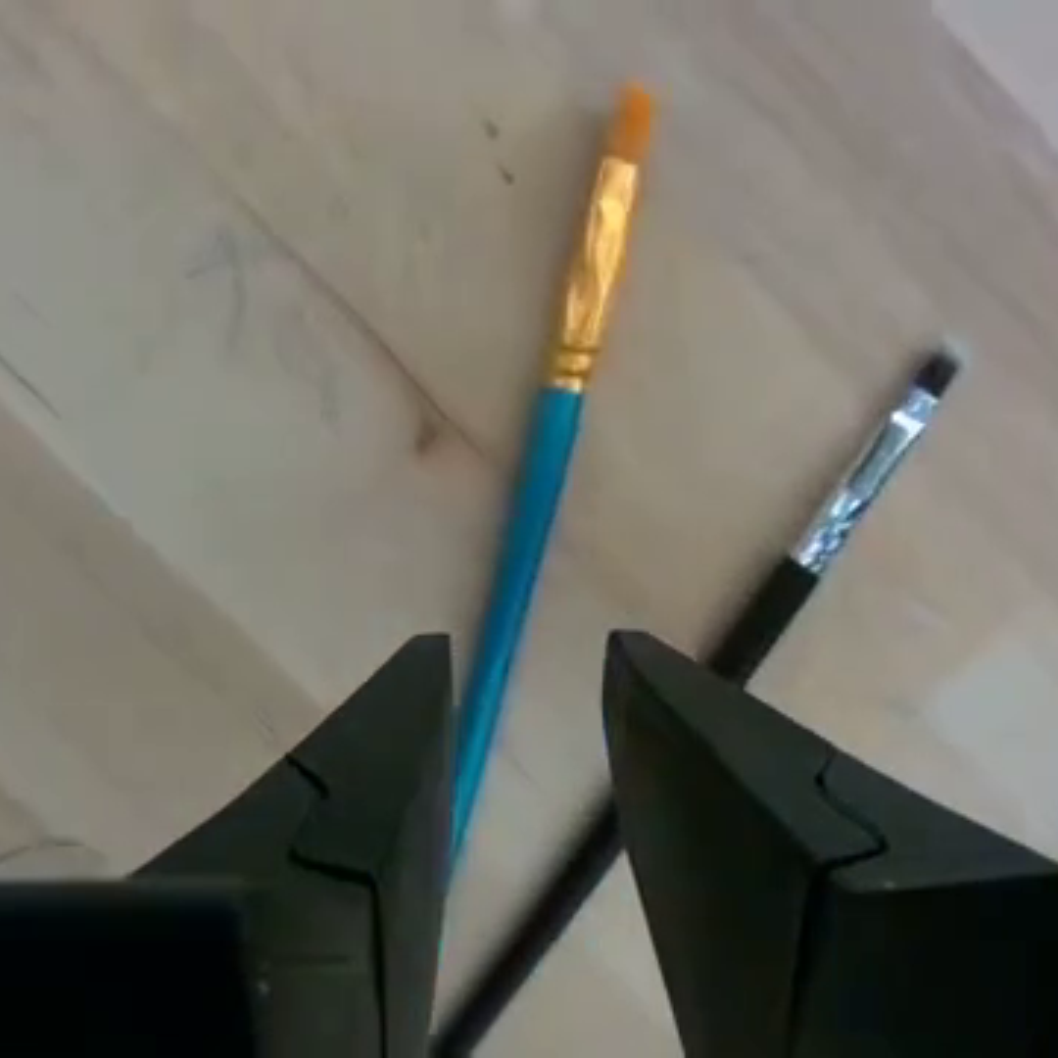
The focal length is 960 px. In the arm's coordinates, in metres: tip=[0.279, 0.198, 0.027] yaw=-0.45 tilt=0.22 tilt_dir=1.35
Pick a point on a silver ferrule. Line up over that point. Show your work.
Silver ferrule: pixel (844, 515)
Going straight down, the gripper lands at: (535, 619)
Gap right in the picture ≈ 0.045 m
Gap up in the picture ≈ 0.016 m
Picture right, in the arm's axes = (cos(yaw), sin(yaw)) = (cos(-0.45), sin(-0.45)) = (0.900, -0.435)
Picture up, in the arm's axes = (-sin(yaw), cos(yaw)) = (0.435, 0.900)
Move = gap right × picture right + gap up × picture up = 0.045 × (0.900, -0.435) + 0.016 × (0.435, 0.900) = (0.047, -0.005) m
Target = tip + move = (0.279, 0.198) + (0.047, -0.005) = (0.326, 0.193) m
Length of the move = √(0.047² + (-0.005)²) = 0.047 m
Lined up before the move (within 0.02 m)? 0.047 ≥ 0.02, so no
